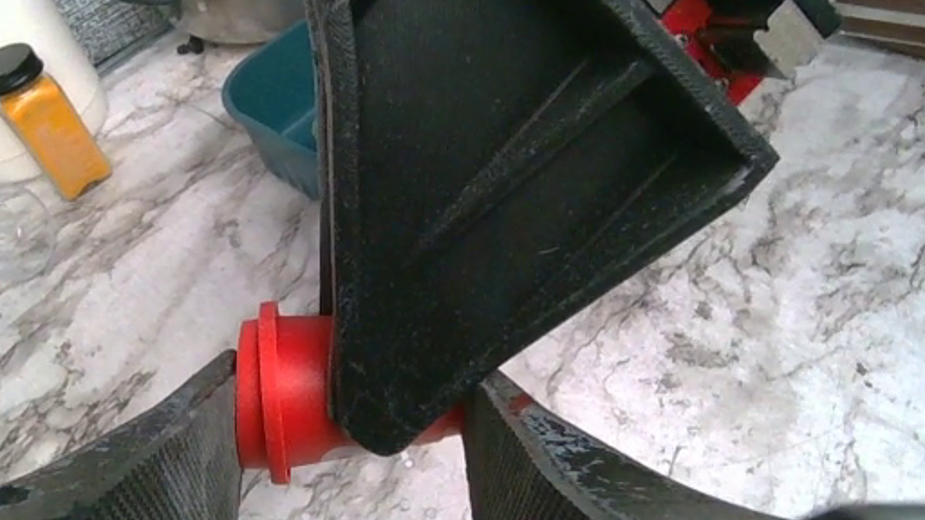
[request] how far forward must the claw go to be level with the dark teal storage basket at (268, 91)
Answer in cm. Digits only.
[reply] 33.3
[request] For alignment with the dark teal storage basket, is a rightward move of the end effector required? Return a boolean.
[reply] False
